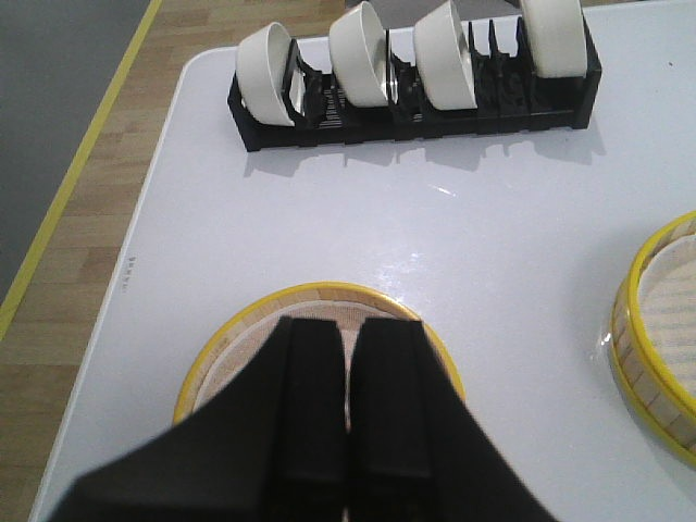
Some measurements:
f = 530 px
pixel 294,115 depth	25.1 inches
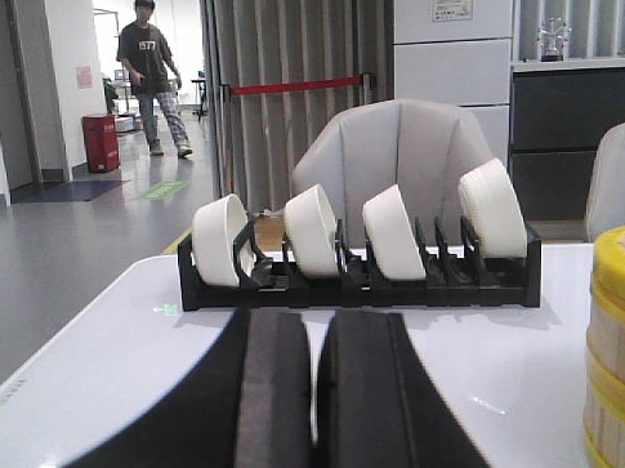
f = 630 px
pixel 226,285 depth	29.1 inches
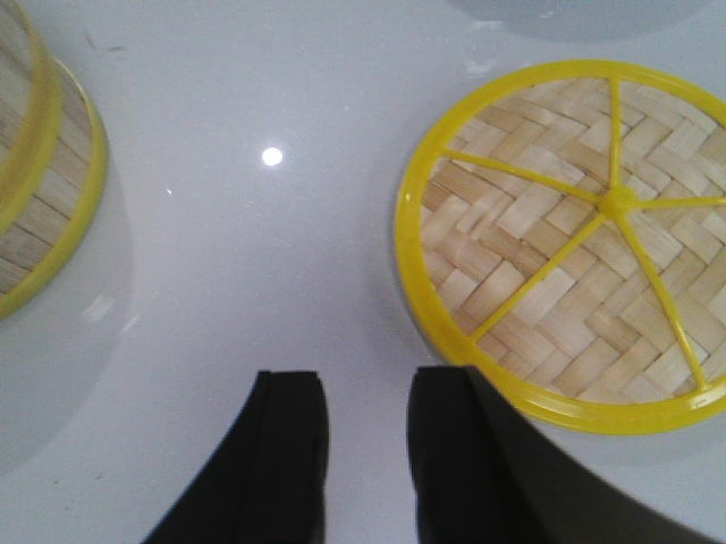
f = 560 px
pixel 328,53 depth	15.0 inches
